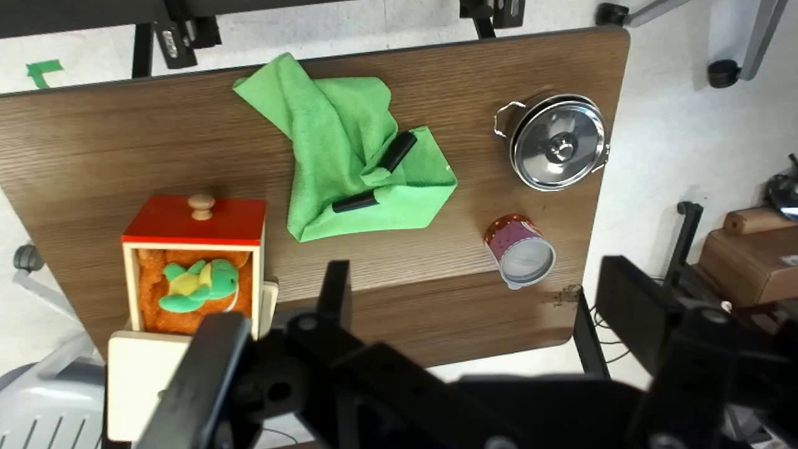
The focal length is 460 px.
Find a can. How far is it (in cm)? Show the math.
Pixel: (522, 251)
Edge pixels: (503, 215), (537, 281)
Span in pixels = sqrt((537 - 503)**2 + (281 - 215)**2) = 74 px
Real span ~ 8.8 cm
Distance from the camera = focal length * real span / span in pixels = 460 * 8.8 / 74 = 54.7 cm
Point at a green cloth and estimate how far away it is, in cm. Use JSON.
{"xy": [331, 114], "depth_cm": 44.4}
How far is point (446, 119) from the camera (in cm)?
47.3
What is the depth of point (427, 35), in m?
1.173
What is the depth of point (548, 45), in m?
0.448
